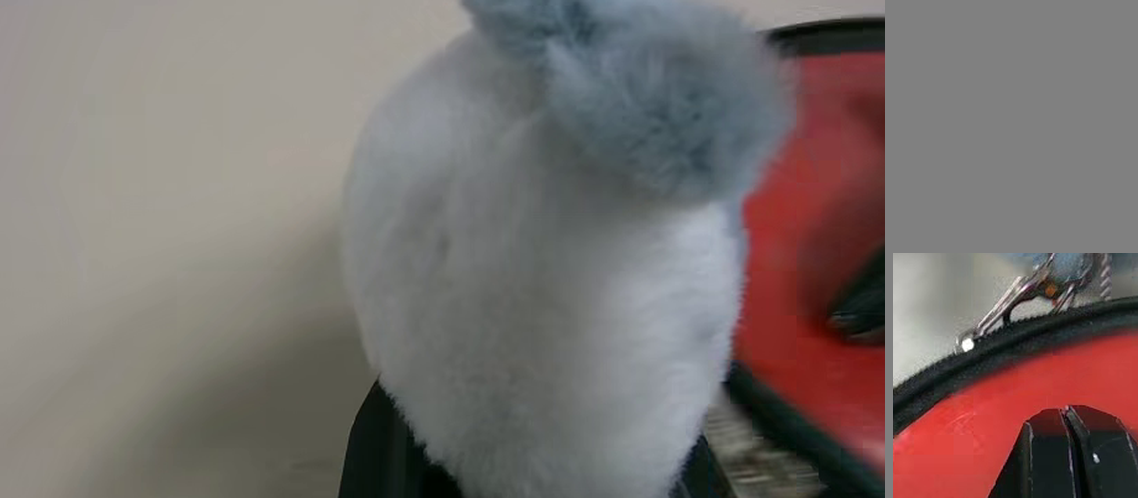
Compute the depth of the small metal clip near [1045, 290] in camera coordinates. Its depth is about 12.6 centimetres.
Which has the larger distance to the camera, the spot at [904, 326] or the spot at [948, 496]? The more distant is the spot at [904, 326].
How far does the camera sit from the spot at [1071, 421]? Estimated at 9.1 centimetres.
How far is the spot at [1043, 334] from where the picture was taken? It's about 11.8 centimetres away.
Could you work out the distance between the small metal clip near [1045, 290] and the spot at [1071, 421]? About 4.7 centimetres apart.
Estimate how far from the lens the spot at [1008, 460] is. I'd say 8.5 centimetres.
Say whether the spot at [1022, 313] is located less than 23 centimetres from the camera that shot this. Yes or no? yes
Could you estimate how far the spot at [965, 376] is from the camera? About 11.5 centimetres from the camera.
